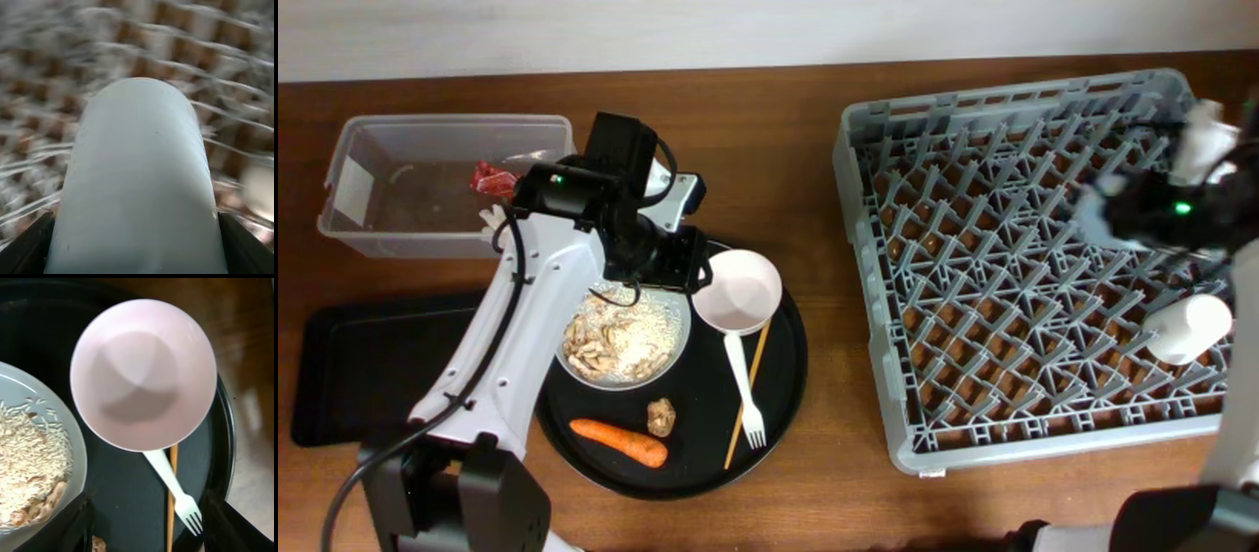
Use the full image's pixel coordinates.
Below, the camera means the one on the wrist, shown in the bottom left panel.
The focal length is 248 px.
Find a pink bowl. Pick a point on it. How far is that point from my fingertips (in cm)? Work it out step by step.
Where the fingertips would meet: pixel (147, 503), depth ~ 9.5 cm
Pink bowl: pixel (143, 384), depth ~ 24.2 cm
Ahead = object depth - fingertip depth = 24.2 - 9.5 = 14.7 cm
Right of the fingertips ~ -0.5 cm
Down from the fingertips ~ -6.4 cm
Straight-line distance = sqrt(ahead**2 + right**2 + down**2) = sqrt(14.7**2 + (-0.5)**2 + (-6.4)**2) = 16.0 cm
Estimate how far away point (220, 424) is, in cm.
27.7
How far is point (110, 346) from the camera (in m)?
0.225
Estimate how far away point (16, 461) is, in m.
0.212
